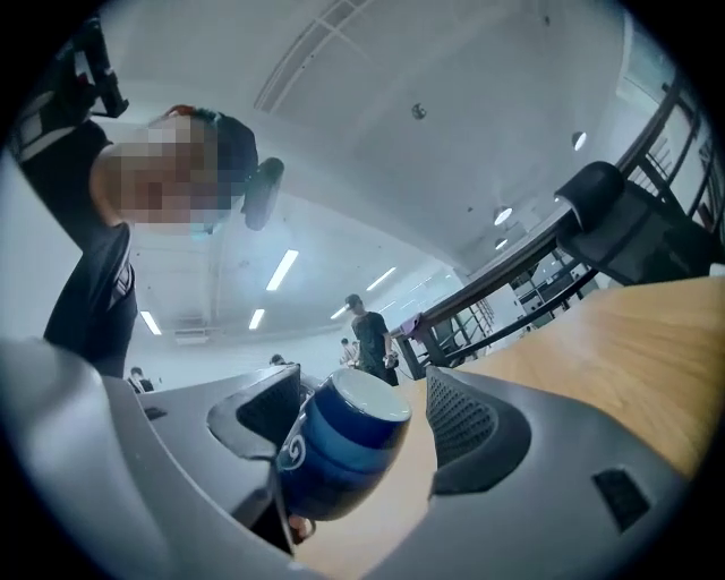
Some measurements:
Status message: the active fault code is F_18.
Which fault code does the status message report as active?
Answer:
Fault code F_18
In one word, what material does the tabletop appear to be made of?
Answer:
Wood
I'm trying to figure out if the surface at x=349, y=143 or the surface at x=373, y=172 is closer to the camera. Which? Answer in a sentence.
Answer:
Depth-wise, of the surface at x=349, y=143 and the surface at x=373, y=172, the nearer is the surface at x=349, y=143.
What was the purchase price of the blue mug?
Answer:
The price of the mug cannot be determined from the photo.
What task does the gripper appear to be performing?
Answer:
Grasping a mug
